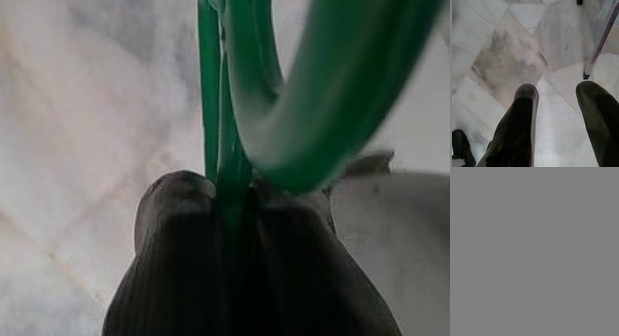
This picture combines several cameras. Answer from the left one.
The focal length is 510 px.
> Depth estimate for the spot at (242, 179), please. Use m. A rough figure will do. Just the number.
0.09
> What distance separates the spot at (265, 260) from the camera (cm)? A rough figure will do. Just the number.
7
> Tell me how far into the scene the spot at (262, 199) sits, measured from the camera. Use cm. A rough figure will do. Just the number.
8
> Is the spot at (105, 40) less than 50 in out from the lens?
Yes
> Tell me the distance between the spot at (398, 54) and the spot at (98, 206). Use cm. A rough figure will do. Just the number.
60
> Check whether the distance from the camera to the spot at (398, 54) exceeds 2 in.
Yes
